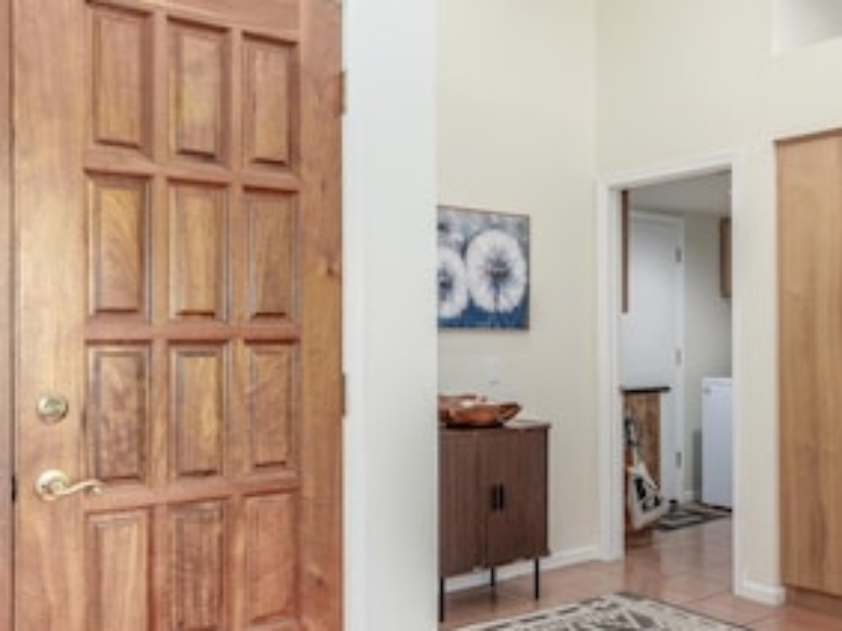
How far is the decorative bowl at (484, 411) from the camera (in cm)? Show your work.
Endpoints: (438, 411), (519, 413)
Real size ≈ 37.2 cm
Apparent size = √((519 − 438)² + (413 − 411)²) = 81 px
Focal length ≈ 880 px
Distance = focal length × real size / apparent size = 880 × 37.2 / 81 = 404.1 cm
